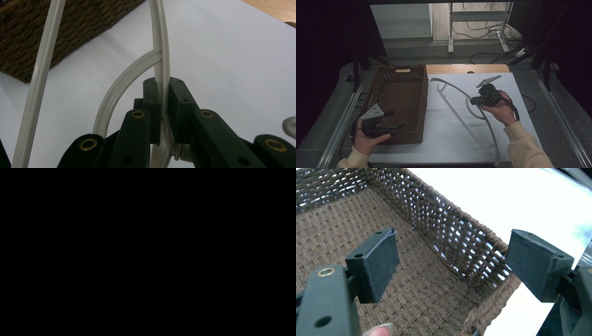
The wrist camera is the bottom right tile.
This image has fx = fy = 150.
How far apart, point to point, are the basket wall at (436, 227) and pixel (555, 292)?
A) 11 cm
B) 18 cm
C) 6 cm
D) 4 cm
Answer: B
How far back from the lens is the basket wall at (436, 227)?
A) 46 cm
B) 24 cm
C) 90 cm
D) 176 cm
Answer: B
If I'm looking through this camera, how far away is pixel (528, 234)?
A) 9 cm
B) 18 cm
Answer: A
